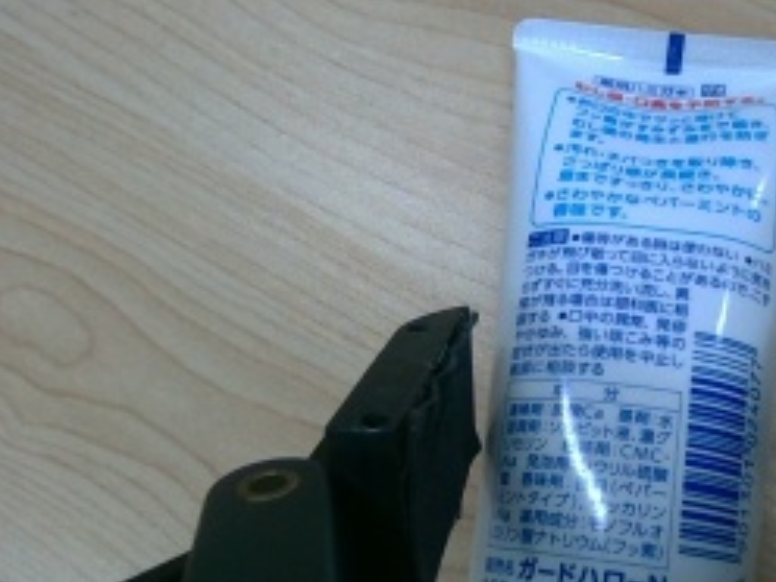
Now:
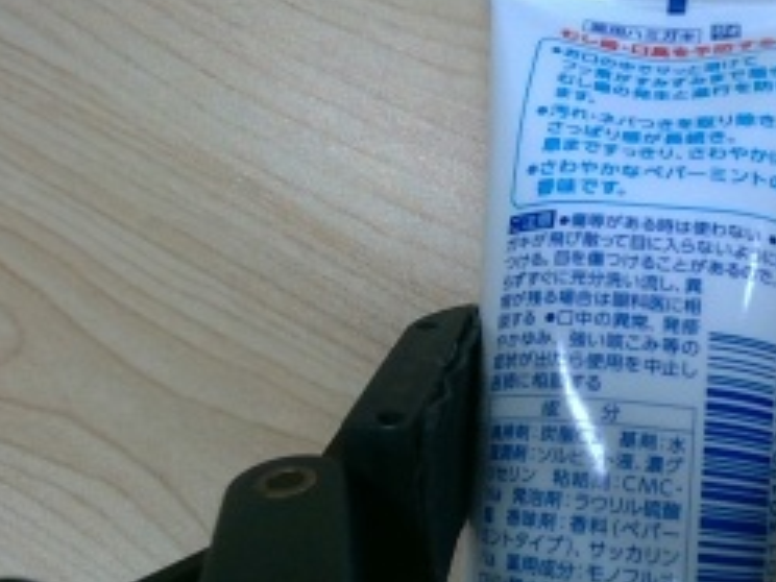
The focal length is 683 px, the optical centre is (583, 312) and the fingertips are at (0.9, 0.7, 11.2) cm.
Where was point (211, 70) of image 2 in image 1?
[266, 117]
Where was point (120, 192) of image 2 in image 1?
[183, 218]
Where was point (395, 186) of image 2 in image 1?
[421, 215]
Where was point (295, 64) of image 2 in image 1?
[338, 112]
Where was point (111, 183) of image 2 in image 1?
[175, 210]
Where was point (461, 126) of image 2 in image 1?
[478, 165]
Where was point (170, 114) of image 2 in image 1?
[229, 153]
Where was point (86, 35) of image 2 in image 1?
[160, 88]
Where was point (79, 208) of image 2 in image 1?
[148, 231]
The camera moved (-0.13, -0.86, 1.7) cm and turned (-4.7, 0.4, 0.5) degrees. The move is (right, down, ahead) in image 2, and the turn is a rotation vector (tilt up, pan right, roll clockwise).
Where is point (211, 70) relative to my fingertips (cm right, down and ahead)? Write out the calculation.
Match in image 1: (266, 117)
Lens distortion: small
With the camera's turn undone = (266, 117) rotated by (4.7, -0.4, -0.5) degrees = (249, 57)
Shift in x = 249 - 211 = 38 px
Pixels from centre = 249 - 583 = -334 px
Depth = (focal length * move right - pixels from centre * move ahead) / shift = (683 * (-0.13) - (-334) * 1.7) / 38 = (-88.79 - (-567.8)) / 38 = 479.01 / 38 = 12.6 cm
Right of the camera = (x - centre x) * depth / focal length = (211 - 583) * 12.6 / 683 = -6.9 cm
Down from the camera = (y - centre y) * depth / focal length = (70 - 312) * 12.6 / 683 = -4.5 cm
Offset = (right, down, depth) - fingertips = (-6.9, -4.5, 12.6) - (0.9, 0.7, 11.2) = (-7.8, -5.2, 1.4) cm
Between the fingers? no
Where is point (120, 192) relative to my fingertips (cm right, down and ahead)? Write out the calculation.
Match in image 1: (183, 218)
Lens distortion: small
With the camera's turn undone = (183, 218) rotated by (4.7, -0.4, -0.5) degrees = (170, 163)
Shift in x = 170 - 120 = 50 px
Pixels from centre = 170 - 583 = -413 px
Depth = (focal length * move right - pixels from centre * move ahead) / shift = (683 * (-0.13) - (-413) * 1.7) / 50 = (-88.79 - (-702.1)) / 50 = 613.31 / 50 = 12.3 cm
Right of the camera = (x - centre x) * depth / focal length = (120 - 583) * 12.3 / 683 = -8.3 cm
Down from the camera = (y - centre y) * depth / focal length = (192 - 312) * 12.3 / 683 = -2.2 cm
Offset = (right, down, depth) - fingertips = (-8.3, -2.2, 12.3) - (0.9, 0.7, 11.2) = (-9.2, -2.9, 1.1) cm
Between the fingers? no
